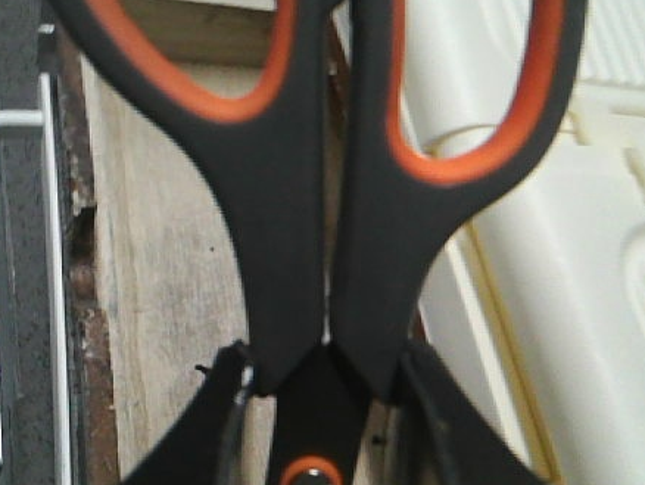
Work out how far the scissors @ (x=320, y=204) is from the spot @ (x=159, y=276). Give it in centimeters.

25 cm

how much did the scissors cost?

i can't tell the price from a photo.

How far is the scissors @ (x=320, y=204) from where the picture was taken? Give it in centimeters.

9 cm

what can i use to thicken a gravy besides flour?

cornstarch mixed with cold water

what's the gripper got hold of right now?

it looks like it's holding a pair of scissors.

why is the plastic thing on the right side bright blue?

it's not blue, it's cream or off-white.

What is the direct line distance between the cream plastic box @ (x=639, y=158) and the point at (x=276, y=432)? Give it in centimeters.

21 cm

